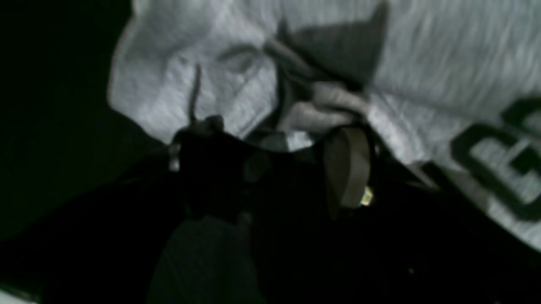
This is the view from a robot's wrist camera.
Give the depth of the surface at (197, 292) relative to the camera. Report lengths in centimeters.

16.2 cm or so.

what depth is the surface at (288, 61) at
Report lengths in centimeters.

About 10.9 cm from the camera.

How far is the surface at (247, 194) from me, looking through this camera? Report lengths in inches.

Roughly 5.1 in from the viewpoint.

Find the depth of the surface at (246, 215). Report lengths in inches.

The surface at (246, 215) sits about 5.3 in away.

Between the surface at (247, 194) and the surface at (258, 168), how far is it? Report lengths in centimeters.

I get 1.7 cm.

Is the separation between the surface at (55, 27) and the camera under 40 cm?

Yes

